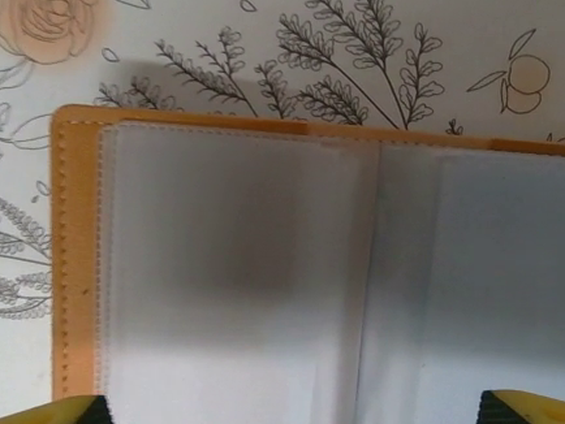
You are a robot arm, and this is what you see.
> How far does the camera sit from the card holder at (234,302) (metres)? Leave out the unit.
0.121
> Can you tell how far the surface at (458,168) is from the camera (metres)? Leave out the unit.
0.113
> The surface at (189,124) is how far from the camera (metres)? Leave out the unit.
0.116
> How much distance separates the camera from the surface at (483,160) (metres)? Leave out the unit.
0.112
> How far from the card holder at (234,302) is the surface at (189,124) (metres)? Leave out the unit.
0.043
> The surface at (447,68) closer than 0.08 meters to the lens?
no
